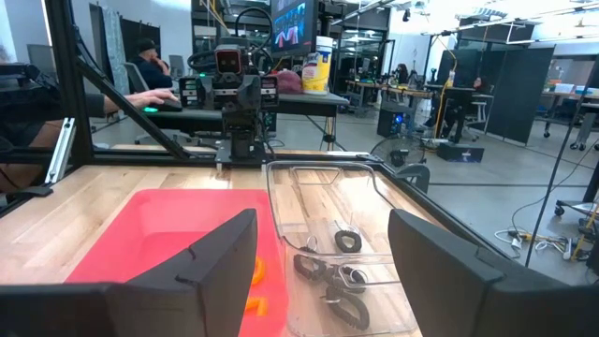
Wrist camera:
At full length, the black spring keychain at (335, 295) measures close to 5.9 centimetres.
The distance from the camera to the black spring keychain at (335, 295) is 35.8 centimetres.
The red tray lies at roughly 44.3 centimetres from the camera.
